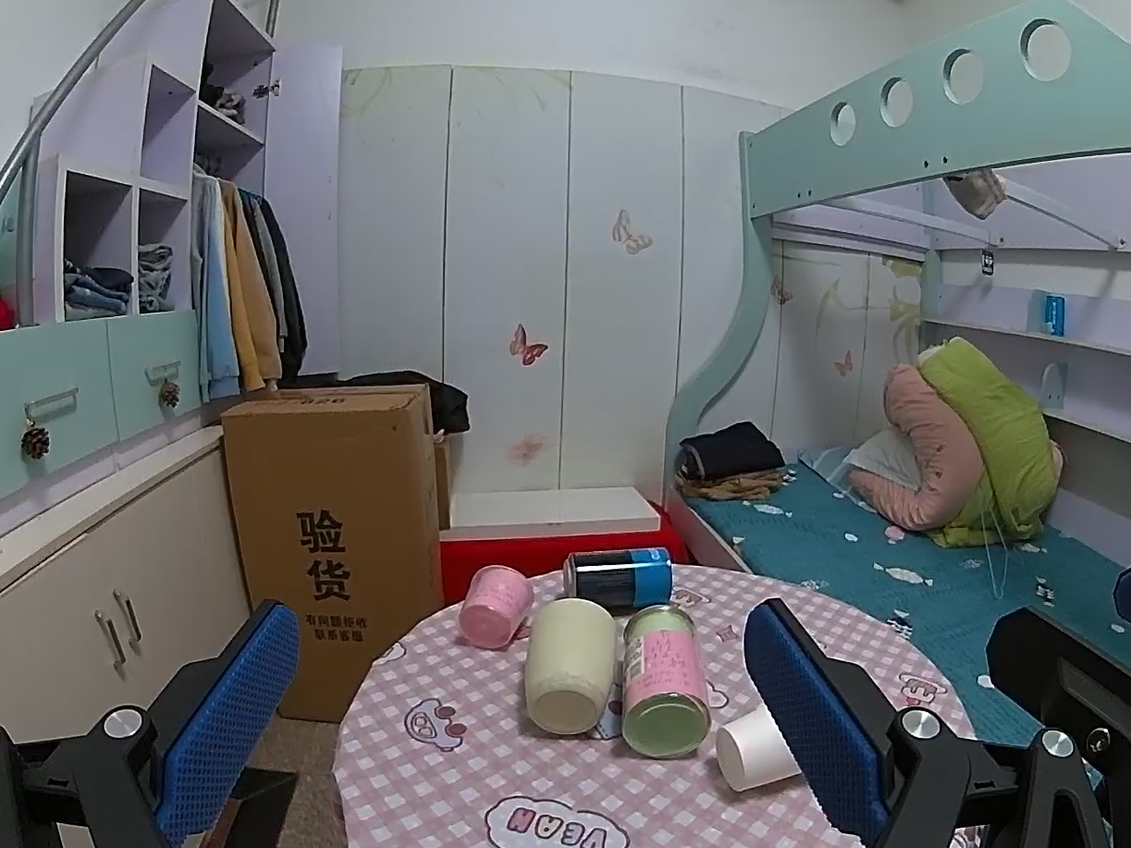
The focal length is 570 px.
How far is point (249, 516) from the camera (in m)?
1.17
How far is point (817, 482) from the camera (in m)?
1.81
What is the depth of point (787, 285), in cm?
183.8
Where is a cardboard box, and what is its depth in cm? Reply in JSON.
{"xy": [333, 480], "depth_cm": 115.3}
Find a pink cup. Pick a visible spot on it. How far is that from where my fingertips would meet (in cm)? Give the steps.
Where the fingertips would meet: pixel (521, 592), depth ~ 13.1 cm
Pink cup: pixel (497, 601), depth ~ 53.9 cm
Ahead = object depth - fingertip depth = 53.9 - 13.1 = 40.8 cm
Right of the fingertips ~ -2.4 cm
Down from the fingertips ~ 11.8 cm
Distance = sqrt(ahead**2 + right**2 + down**2) = sqrt(40.8**2 + (-2.4)**2 + 11.8**2) = 42.5 cm
